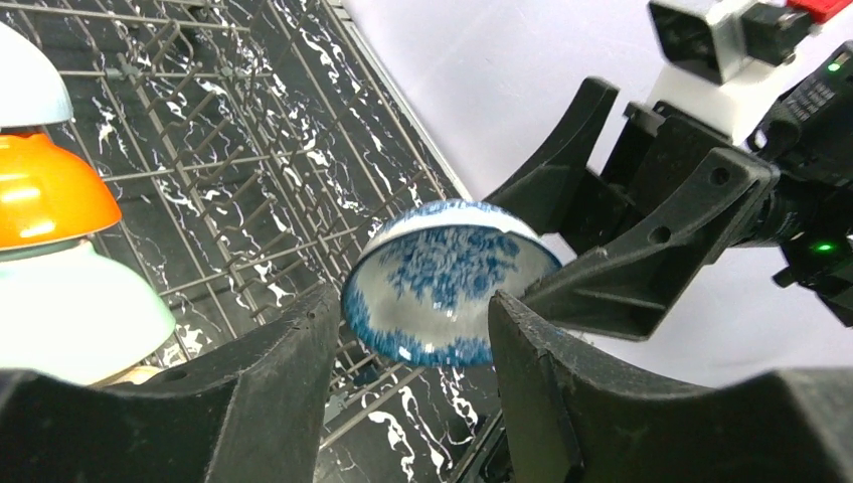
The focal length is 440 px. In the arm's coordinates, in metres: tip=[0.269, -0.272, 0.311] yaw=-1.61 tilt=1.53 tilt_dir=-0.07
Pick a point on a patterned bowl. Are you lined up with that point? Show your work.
Patterned bowl: at (454, 251)
Going straight down, the gripper lands at: (173, 446)
Error right in the picture ≈ 0.049 m
Error up in the picture ≈ 0.058 m
Picture right, in the arm's axes = (cos(yaw), sin(yaw)) = (cos(-1.61), sin(-1.61)) = (-0.039, -0.999)
Picture up, in the arm's axes = (-sin(yaw), cos(yaw)) = (0.999, -0.039)
Move = error right * picture right + error up * picture up = 0.049 * (-0.039, -0.999) + 0.058 * (0.999, -0.039) = (0.056, -0.051) m
Target = tip + move = (0.269, -0.272) + (0.056, -0.051) = (0.325, -0.323) m
Length of the move = sqrt(0.056^2 + (-0.051)^2) = 0.076 m
Lined up (within 0.02 m)? 0.076 >= 0.02, so no
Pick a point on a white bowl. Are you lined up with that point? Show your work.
White bowl: at (33, 93)
Going straight down, the gripper lands at: (173, 446)
Error right in the picture ≈ -0.168 m
Error up in the picture ≈ 0.163 m
Picture right, in the arm's axes = (cos(yaw), sin(yaw)) = (cos(-1.61), sin(-1.61)) = (-0.039, -0.999)
Picture up, in the arm's axes = (-sin(yaw), cos(yaw)) = (0.999, -0.039)
Move = error right * picture right + error up * picture up = -0.168 * (-0.039, -0.999) + 0.163 * (0.999, -0.039) = (0.169, 0.161) m
Target = tip + move = (0.269, -0.272) + (0.169, 0.161) = (0.438, -0.111) m
Length of the move = sqrt(0.169^2 + 0.161^2) = 0.233 m
Lined up (within 0.02 m)? 0.233 >= 0.02, so no
